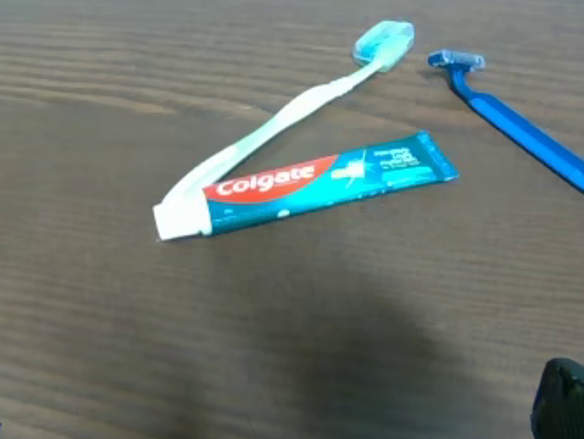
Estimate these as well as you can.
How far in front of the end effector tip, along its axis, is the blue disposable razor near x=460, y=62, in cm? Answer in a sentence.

Counting only the direction the gripper points, the blue disposable razor near x=460, y=62 is ahead of the jaw tips by 25.3cm.

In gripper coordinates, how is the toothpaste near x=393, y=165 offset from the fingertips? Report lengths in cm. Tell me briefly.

The gripper should go 6.9cm right, 3.8cm down and 18.2cm forward.

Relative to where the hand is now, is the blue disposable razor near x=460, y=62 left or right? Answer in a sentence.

With respect to the fingers, the blue disposable razor near x=460, y=62 is located on the right.

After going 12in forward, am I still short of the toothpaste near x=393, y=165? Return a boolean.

False

